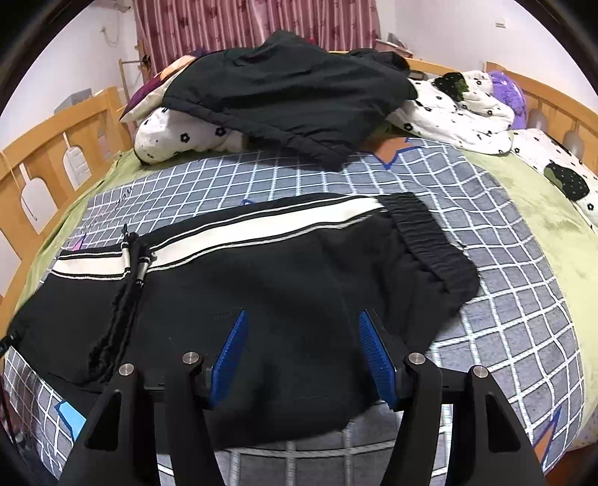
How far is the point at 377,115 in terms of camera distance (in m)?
0.370

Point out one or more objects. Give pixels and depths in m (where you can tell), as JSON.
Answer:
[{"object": "pants", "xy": [283, 284], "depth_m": 0.206}, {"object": "bedspread", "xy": [504, 306]}, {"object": "ribbed elastic waistband", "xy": [429, 239], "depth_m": 0.189}]

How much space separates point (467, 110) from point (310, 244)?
3.027 feet

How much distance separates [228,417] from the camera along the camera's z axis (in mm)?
131

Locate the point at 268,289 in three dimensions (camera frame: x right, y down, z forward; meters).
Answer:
(-0.031, 0.031, 0.204)

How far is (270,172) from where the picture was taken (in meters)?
0.407

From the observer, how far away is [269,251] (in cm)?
23.1

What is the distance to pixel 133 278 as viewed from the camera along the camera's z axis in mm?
223

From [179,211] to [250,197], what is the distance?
13.3 cm

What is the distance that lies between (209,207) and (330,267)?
0.244 meters

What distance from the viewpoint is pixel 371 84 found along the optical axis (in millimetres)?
343

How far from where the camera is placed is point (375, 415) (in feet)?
0.450

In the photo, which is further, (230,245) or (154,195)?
(154,195)

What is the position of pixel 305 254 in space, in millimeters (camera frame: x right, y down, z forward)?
(2, 0, 225)

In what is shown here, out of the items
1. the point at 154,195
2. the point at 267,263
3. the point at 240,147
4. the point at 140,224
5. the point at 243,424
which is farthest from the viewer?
the point at 240,147

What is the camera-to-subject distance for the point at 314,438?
5.10 inches

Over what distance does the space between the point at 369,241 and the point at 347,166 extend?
0.233m

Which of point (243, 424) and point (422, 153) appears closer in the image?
point (243, 424)
